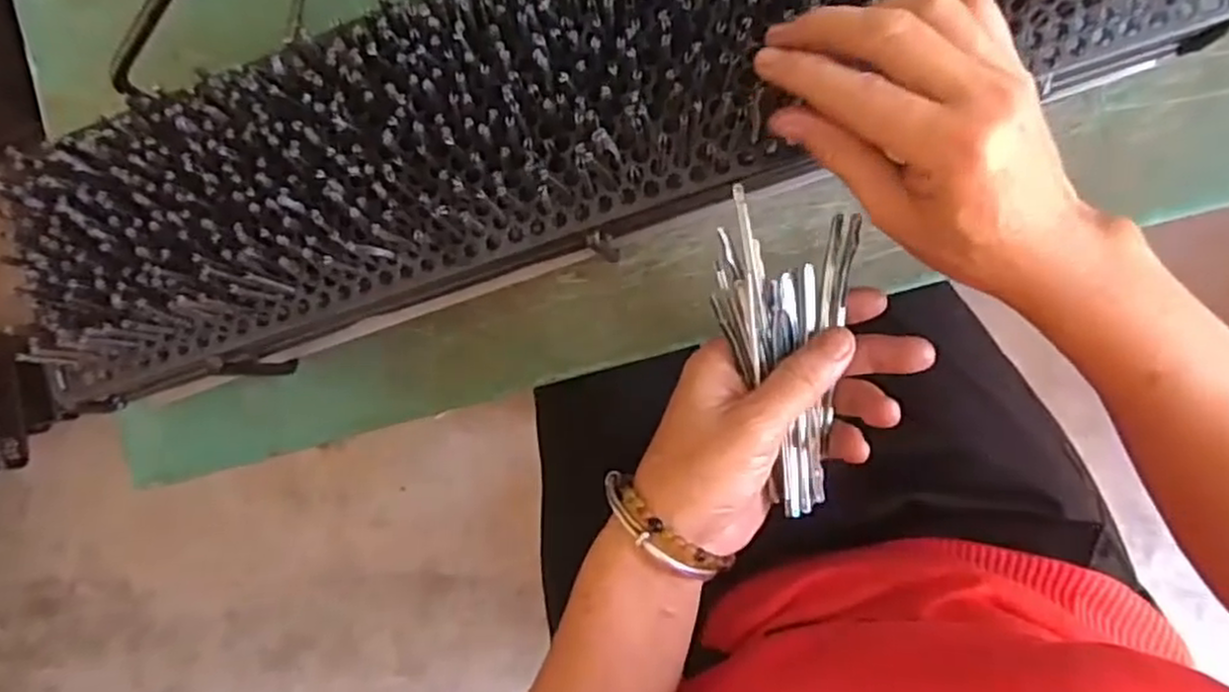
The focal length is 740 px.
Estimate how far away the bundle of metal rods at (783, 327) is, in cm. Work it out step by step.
Edge pixels: (835, 214), (794, 519)
Physical span ≈ 13.3 cm
Apparent span = √((835 - 794)² + (519 - 214)²) = 308 px
Distance from the camera = focal length · physical span / apparent span = 740 · 13.3 / 308 = 32.0 cm
